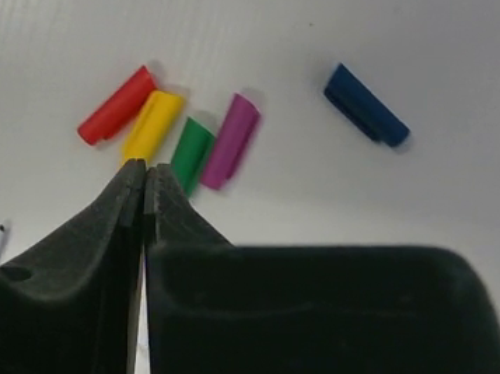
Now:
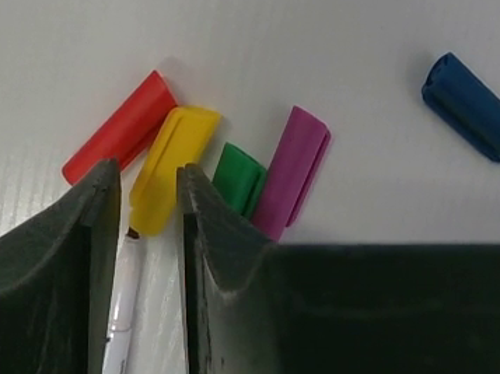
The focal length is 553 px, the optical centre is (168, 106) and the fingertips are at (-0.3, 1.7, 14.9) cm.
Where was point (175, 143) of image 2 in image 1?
[153, 115]
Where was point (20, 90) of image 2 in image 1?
[53, 74]
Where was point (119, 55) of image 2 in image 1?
[121, 55]
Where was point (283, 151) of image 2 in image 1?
[227, 125]
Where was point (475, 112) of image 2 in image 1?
[355, 101]
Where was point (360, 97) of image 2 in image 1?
[281, 90]
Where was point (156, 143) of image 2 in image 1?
[140, 114]
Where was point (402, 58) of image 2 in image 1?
[309, 64]
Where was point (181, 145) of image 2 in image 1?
[157, 117]
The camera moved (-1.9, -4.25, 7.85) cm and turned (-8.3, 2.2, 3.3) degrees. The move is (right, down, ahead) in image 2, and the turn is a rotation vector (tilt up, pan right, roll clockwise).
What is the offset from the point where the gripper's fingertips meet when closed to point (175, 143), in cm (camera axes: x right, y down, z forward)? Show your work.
Same point in image 1: (153, 115)
Lens distortion: small
With the camera's turn undone = (153, 115) rotated by (8.3, -2.2, -3.3) degrees = (130, 36)
Parallax in y = 36 - 143 = -107 px
Pixels from centre = 36 - 106 = -70 px
Depth = (focal length × move down - pixels from centre × move ahead) / parallax = (553 × (-4.25) - (-70) × 7.85) / (-107) = (-2350.25 - (-549.5)) / (-107) = -1800.75 / (-107) = 16.8 cm
Right of the camera = (x - centre x) × depth / focal length = (175 - 168) × 16.8 / 553 = 0.2 cm
Down from the camera = (y - centre y) × depth / focal length = (143 - 106) × 16.8 / 553 = 1.1 cm
From the fingertips = (right, down, depth) - fingertips = (0.2, 1.1, 16.8) - (-0.3, 1.7, 14.9) = (0.5, -0.6, 1.9) cm
If I closed now, would that point be between the fingertips? no
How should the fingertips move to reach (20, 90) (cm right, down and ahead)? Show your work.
Same point in image 1: (53, 74)
Lens distortion: small
With the camera's turn undone = (53, 74) rotated by (8.3, -2.2, -3.3) degrees = (24, -1)
Parallax in y = -1 - 90 = -91 px
Pixels from centre = -1 - 106 = -107 px
Depth = (focal length × move down - pixels from centre × move ahead) / parallax = (553 × (-4.25) - (-107) × 7.85) / (-91) = (-2350.25 - (-839.95)) / (-91) = -1510.3 / (-91) = 16.6 cm
Right of the camera = (x - centre x) × depth / focal length = (20 - 168) × 16.6 / 553 = -4.4 cm
Down from the camera = (y - centre y) × depth / focal length = (90 - 106) × 16.6 / 553 = -0.5 cm
From the fingertips = (right, down, depth) - fingertips = (-4.4, -0.5, 16.6) - (-0.3, 1.7, 14.9) = (-4.1, -2.2, 1.7) cm
If I closed now, would that point be between the fingertips? no
